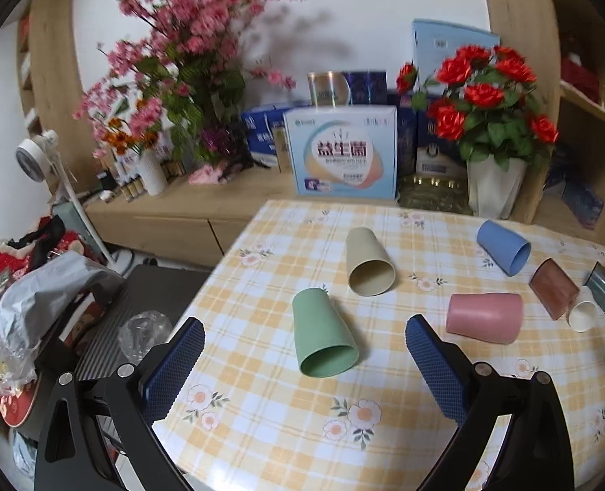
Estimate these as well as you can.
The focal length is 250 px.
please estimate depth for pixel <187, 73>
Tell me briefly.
58.0 centimeters from the camera.
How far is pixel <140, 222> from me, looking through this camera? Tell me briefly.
Somewhere near 87.6 centimeters.
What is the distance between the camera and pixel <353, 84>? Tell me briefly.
Depth: 54.5 centimeters.
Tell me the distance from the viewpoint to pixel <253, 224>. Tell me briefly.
Its depth is about 56.2 centimeters.
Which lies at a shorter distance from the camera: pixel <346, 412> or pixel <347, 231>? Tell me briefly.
Pixel <346, 412> is nearer the lens.
